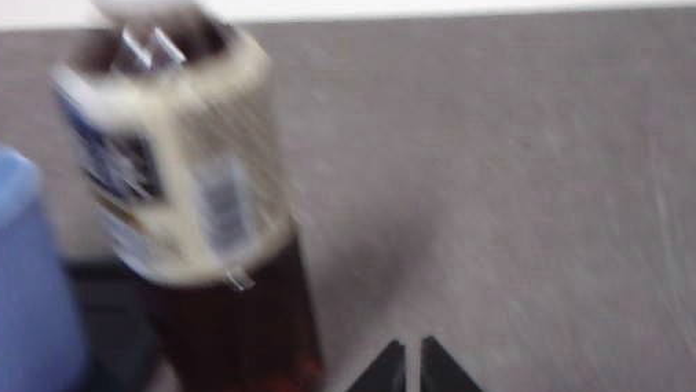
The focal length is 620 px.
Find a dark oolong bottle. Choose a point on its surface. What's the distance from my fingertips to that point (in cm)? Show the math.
Where the fingertips would meet: pixel (414, 360), depth ≈ 12.3 cm
Dark oolong bottle: pixel (200, 213), depth ≈ 19.6 cm
Forward = object depth - fingertip depth = 19.6 - 12.3 = 7.3 cm
Right of the fingertips ≈ -6.7 cm
Down from the fingertips ≈ -2.9 cm
Total distance = √(forward² + right² + down²) = √(7.3² + (-6.7)² + (-2.9)²) = 10.3 cm
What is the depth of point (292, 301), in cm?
24.5
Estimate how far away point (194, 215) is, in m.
0.20
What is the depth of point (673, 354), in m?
0.30
